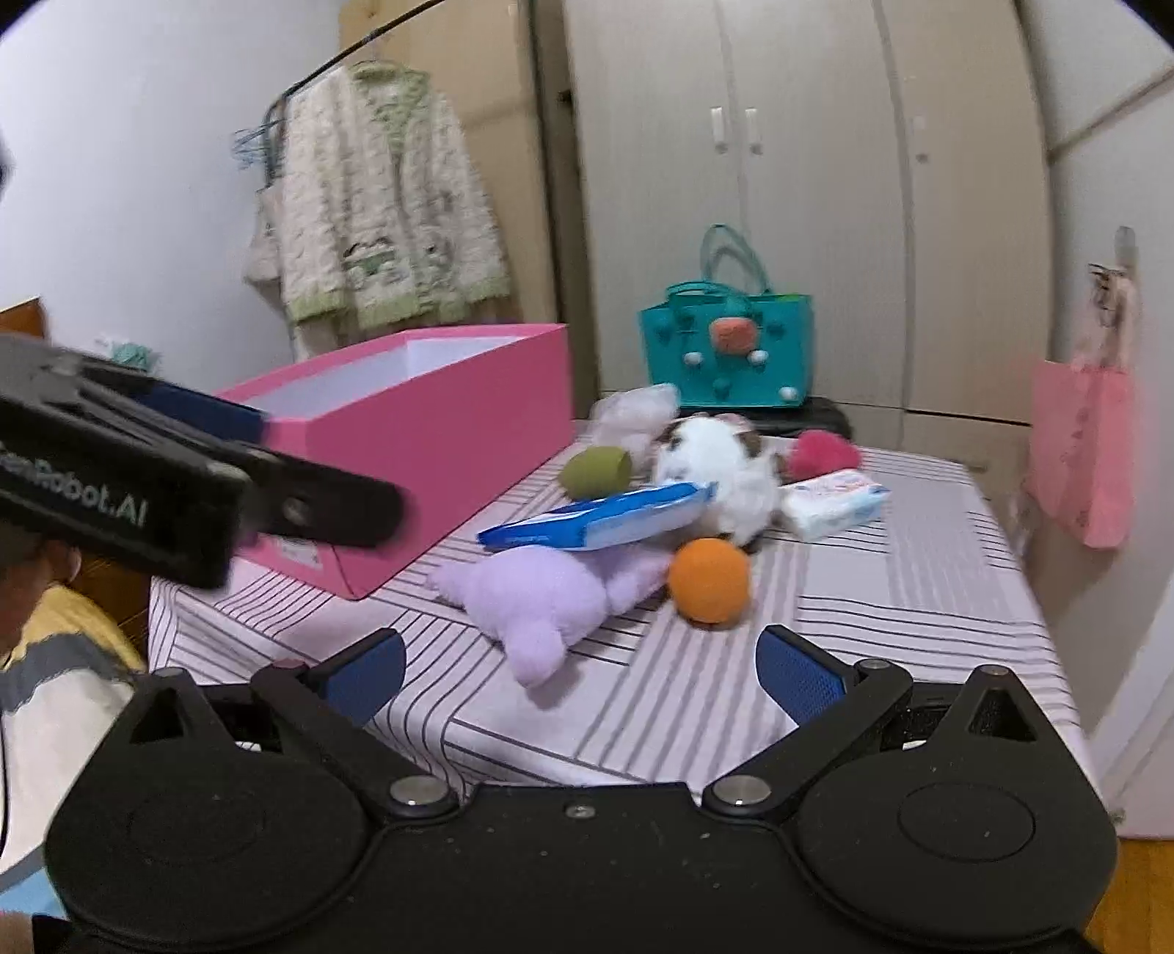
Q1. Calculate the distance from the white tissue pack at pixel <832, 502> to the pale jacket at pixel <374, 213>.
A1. 108.0 centimeters.

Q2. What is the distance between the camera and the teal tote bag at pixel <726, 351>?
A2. 91.2 centimeters.

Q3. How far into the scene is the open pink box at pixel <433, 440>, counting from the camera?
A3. 33.7 centimeters.

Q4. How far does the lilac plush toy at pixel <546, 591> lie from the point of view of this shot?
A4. 23.5 centimeters.

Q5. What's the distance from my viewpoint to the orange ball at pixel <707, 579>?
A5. 24.9 centimeters.

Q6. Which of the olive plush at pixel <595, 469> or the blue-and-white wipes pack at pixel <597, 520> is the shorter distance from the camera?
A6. The blue-and-white wipes pack.

